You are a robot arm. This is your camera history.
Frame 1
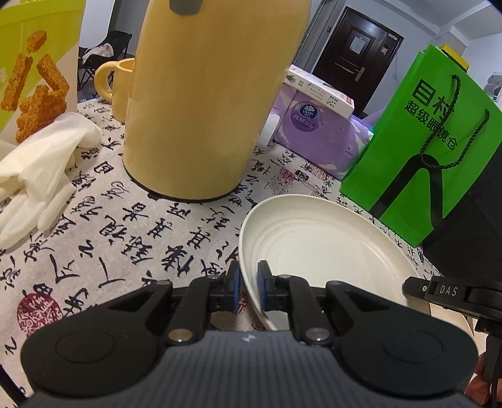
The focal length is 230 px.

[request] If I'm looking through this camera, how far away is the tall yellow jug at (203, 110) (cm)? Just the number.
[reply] 15.8
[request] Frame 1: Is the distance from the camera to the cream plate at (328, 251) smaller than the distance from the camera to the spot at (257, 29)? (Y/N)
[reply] N
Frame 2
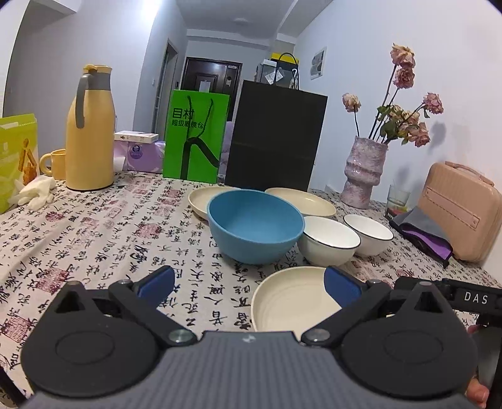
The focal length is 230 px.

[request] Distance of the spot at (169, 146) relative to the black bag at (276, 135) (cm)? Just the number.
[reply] 32.3
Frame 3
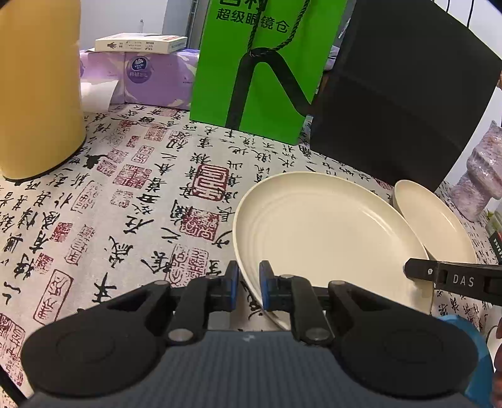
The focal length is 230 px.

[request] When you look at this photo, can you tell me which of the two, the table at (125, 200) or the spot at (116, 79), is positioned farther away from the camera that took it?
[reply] spot at (116, 79)
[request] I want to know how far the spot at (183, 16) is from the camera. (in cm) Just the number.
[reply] 208.5
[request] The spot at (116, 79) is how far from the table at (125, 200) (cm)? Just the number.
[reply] 25.2
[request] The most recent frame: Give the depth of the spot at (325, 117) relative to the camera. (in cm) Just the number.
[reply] 32.1
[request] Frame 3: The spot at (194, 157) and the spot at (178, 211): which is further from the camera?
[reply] spot at (194, 157)
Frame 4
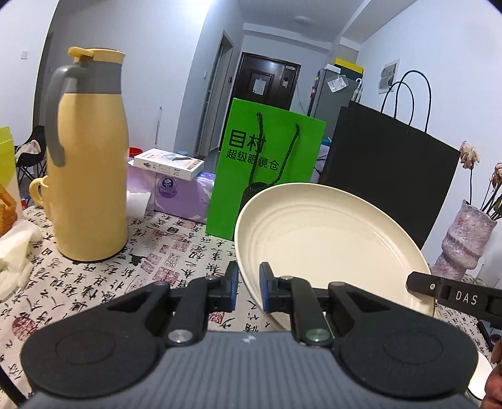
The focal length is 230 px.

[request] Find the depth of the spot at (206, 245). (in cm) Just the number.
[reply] 44.3
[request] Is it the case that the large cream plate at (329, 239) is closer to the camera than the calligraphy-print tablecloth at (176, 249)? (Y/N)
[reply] Y
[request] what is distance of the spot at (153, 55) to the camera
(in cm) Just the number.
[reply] 215.7
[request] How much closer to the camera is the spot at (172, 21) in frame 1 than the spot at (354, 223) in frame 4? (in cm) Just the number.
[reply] 13.0
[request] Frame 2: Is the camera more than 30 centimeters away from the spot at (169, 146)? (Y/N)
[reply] Y
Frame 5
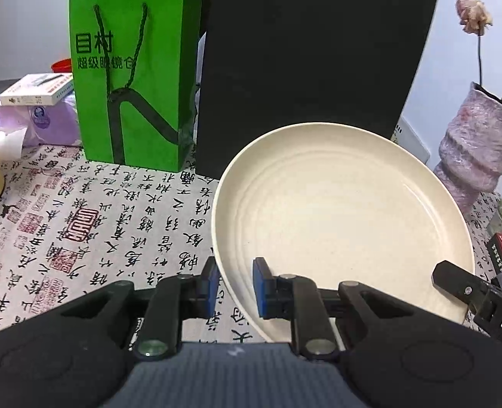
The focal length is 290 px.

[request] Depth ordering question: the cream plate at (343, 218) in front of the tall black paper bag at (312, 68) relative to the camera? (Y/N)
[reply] Y
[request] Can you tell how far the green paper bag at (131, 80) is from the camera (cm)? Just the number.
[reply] 31.7
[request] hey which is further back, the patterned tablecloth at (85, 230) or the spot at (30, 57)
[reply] spot at (30, 57)
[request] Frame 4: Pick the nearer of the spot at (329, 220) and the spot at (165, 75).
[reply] spot at (329, 220)
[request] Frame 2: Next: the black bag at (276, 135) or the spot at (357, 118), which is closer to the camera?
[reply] black bag at (276, 135)
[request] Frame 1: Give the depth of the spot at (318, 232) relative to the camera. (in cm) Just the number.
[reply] 22.9
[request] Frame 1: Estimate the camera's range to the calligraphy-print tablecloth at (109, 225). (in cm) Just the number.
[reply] 16.8
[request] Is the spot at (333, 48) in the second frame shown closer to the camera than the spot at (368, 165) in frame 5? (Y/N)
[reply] N
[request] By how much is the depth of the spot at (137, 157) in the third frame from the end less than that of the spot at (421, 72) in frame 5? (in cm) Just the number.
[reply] 82.8
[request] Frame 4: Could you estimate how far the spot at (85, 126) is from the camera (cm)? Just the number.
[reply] 23.0
